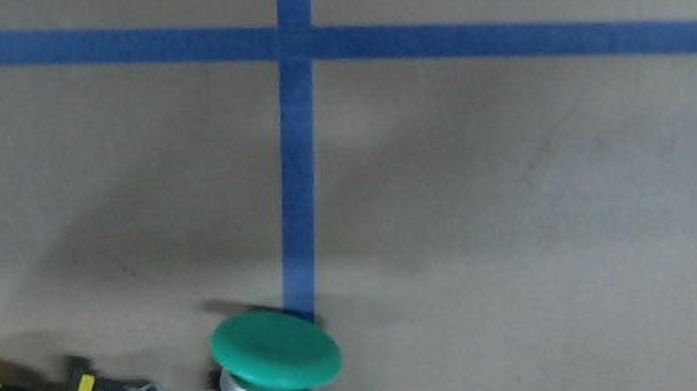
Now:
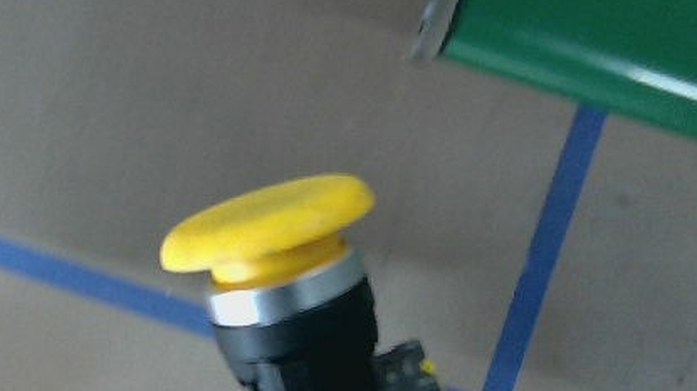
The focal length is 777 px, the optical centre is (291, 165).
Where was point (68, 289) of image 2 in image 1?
out of view
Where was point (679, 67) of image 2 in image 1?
out of view
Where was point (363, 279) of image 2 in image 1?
moved
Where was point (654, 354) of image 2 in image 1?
out of view
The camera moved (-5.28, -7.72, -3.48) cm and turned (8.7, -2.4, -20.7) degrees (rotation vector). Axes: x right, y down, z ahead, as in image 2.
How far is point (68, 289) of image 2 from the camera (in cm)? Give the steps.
Match in image 1: out of view, so can't triangulate
Depth by eye: about 26.9 cm
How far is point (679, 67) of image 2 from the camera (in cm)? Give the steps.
Match in image 1: out of view, so can't triangulate
Depth by eye: about 19.1 cm
